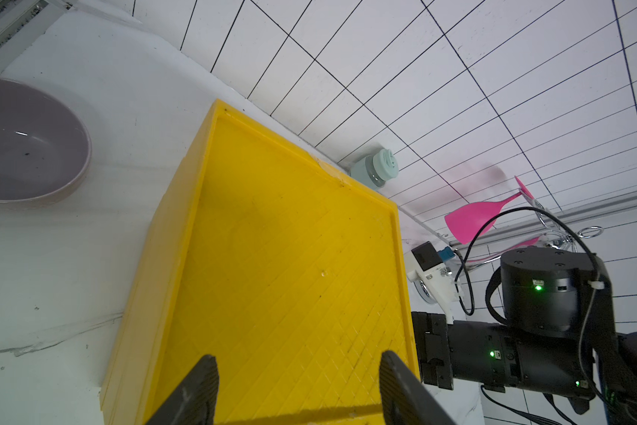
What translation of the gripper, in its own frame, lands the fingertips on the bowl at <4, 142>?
left by 29.1 cm; up by 3.8 cm; forward by 19.7 cm

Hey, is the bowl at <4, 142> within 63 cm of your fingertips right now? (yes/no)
yes

